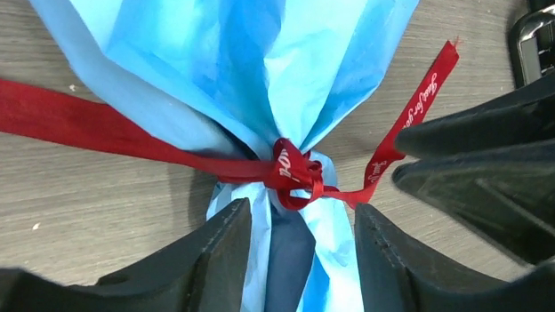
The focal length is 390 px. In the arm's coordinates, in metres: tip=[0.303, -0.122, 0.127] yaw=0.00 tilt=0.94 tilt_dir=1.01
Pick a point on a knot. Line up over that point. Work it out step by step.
Knot: at (295, 175)
Spot straight below the gripper: (219, 180)
Error right in the picture ≈ 0.018 m
Error up in the picture ≈ 0.007 m
Picture right, in the arm's axes = (cos(yaw), sin(yaw)) = (cos(0.00), sin(0.00)) = (1.000, 0.000)
Picture up, in the arm's axes = (-sin(yaw), cos(yaw)) = (0.000, 1.000)
Move = error right × picture right + error up × picture up = 0.018 × (1.000, 0.000) + 0.007 × (0.000, 1.000) = (0.018, 0.007) m
Goal = tip + move = (0.303, -0.122) + (0.018, 0.007) = (0.321, -0.115) m
Length of the move = √(0.018² + 0.007²) = 0.019 m
Lined up before moving (within 0.02 m)? 0.019 < 0.02, so yes
